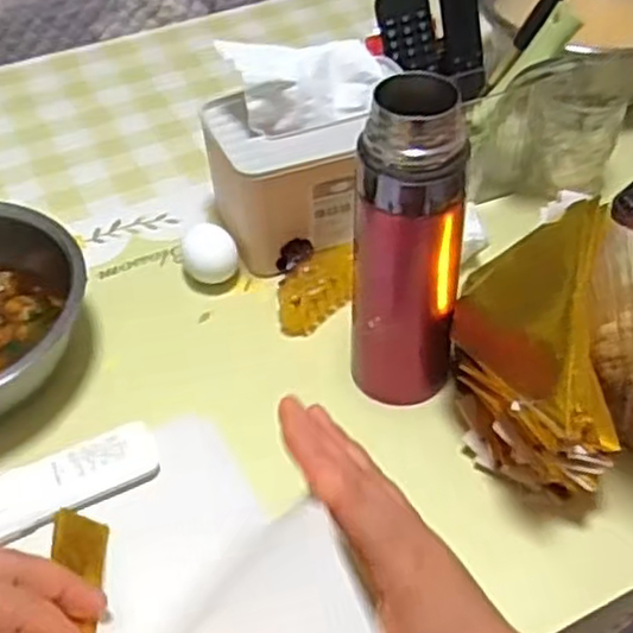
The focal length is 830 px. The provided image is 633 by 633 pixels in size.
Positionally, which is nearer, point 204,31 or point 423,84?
point 423,84

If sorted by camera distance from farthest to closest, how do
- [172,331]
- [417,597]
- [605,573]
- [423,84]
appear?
[172,331]
[605,573]
[423,84]
[417,597]

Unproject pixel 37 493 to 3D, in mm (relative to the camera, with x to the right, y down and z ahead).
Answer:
(-170, 108, 506)

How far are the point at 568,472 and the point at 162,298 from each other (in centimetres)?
33.5

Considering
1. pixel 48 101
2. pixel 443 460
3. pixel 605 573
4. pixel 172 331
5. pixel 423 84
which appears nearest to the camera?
pixel 423 84

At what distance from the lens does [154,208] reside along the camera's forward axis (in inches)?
28.56

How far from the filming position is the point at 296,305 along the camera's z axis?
605 millimetres

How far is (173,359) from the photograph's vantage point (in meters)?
0.604

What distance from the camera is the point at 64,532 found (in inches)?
16.12

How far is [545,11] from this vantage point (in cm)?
64.1

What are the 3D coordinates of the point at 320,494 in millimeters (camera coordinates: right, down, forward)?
(2, 79, 364)

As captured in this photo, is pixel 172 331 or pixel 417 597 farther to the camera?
pixel 172 331

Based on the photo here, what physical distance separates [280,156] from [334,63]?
0.355 ft

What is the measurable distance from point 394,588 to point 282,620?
6.1 cm

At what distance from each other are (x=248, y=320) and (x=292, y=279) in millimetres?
48

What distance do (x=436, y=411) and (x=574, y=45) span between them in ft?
1.463

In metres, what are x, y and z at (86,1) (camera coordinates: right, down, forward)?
(-0.353, -0.482, 1.296)

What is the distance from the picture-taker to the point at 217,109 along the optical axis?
25.48 inches

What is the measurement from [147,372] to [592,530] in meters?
0.318

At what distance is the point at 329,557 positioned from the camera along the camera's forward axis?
0.332m

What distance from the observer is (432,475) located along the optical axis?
0.526 m

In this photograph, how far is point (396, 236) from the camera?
1.573ft

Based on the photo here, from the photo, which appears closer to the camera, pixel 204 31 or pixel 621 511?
pixel 621 511
